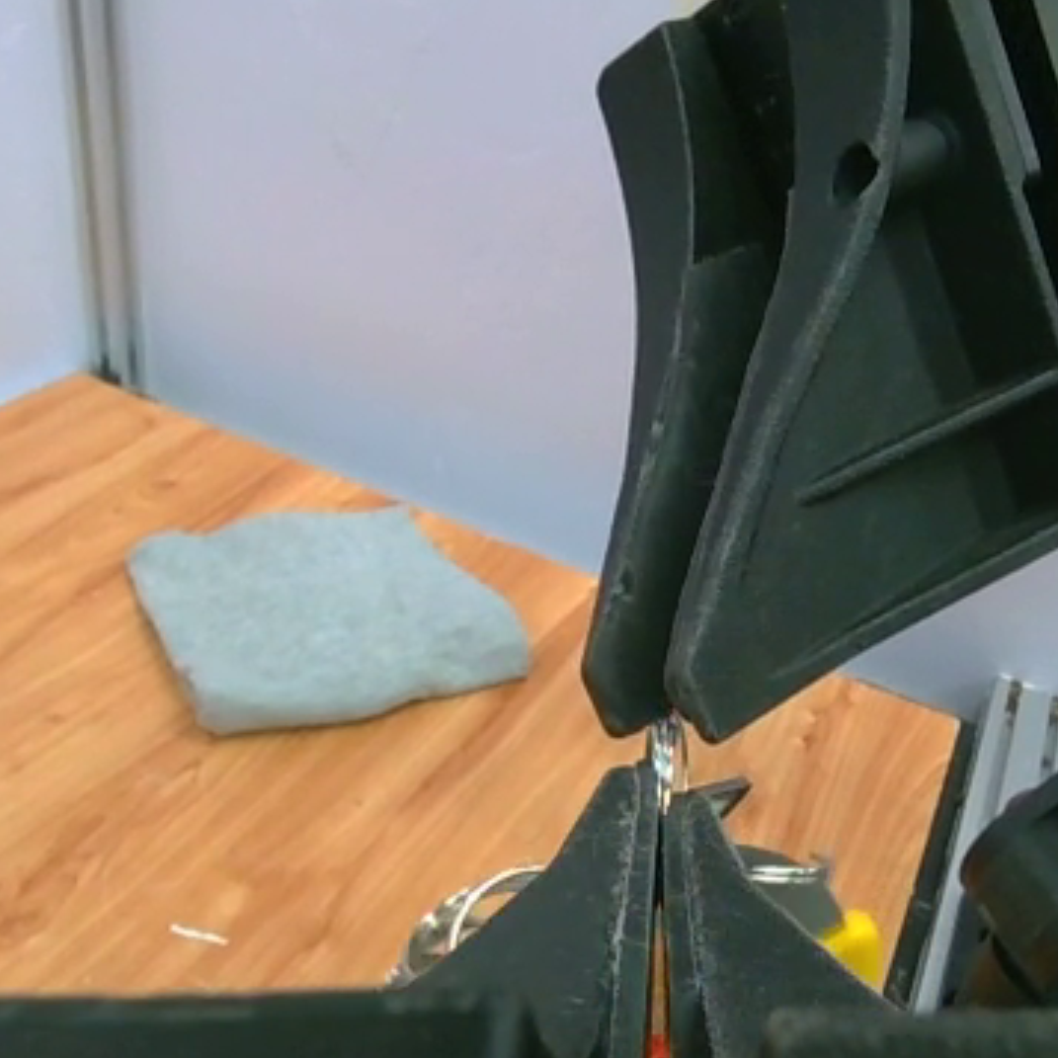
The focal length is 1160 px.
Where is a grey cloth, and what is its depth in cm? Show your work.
Position in the image: (294, 617)
Opposite edges: (161, 645), (484, 584)
Apparent size = sqrt((484 - 161)^2 + (645 - 584)^2) = 329 px
Actual size ≈ 19.2 cm
Depth = focal length * actual size / apparent size = 1160 * 19.2 / 329 = 67.7 cm
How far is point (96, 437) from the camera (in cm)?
81.4
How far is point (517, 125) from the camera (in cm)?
72.6
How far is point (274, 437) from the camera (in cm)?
92.0
